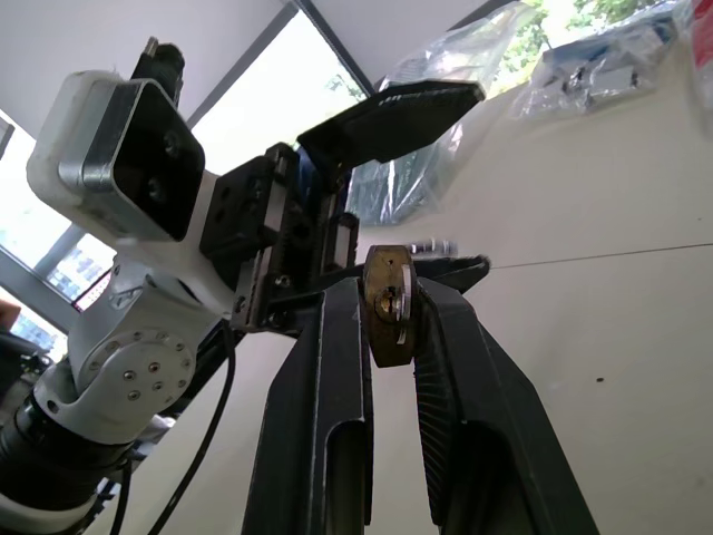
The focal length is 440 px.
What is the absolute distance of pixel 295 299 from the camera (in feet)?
0.49

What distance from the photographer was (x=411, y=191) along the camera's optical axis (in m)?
0.54

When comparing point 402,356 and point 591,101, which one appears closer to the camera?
point 402,356

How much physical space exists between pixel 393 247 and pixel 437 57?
1.919 feet

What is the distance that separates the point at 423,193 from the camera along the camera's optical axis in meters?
0.54

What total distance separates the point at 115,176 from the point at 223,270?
6.0cm

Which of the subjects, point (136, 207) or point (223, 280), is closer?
point (136, 207)

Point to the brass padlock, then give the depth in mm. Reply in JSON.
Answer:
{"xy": [388, 303], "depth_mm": 91}

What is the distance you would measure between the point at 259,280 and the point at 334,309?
82 mm

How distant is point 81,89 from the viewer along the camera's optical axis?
0.429ft

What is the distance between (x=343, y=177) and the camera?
178 mm

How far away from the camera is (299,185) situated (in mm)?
168

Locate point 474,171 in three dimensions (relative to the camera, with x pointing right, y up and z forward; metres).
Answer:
(0.139, 0.108, 0.494)

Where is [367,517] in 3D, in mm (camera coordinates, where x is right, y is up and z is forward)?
(2, -37, 65)

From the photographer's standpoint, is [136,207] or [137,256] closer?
[136,207]

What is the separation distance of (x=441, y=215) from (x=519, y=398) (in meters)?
0.42

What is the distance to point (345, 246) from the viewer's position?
0.18 m

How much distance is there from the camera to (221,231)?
157mm
